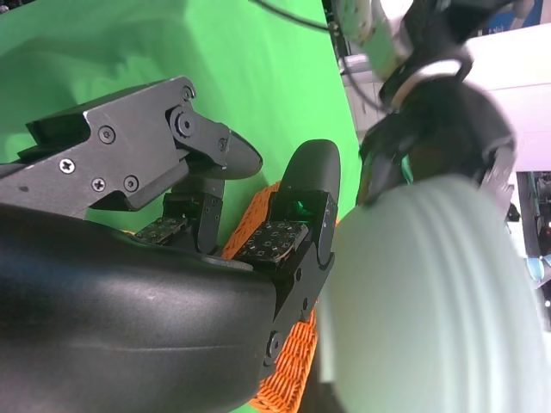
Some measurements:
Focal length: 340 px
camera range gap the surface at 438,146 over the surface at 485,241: 8.2 centimetres
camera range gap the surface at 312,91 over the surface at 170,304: 58.3 centimetres
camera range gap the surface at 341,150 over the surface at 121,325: 72.4 centimetres
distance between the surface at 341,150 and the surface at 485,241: 64.6 centimetres
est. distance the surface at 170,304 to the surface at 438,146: 23.0 centimetres
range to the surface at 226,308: 8.6 centimetres
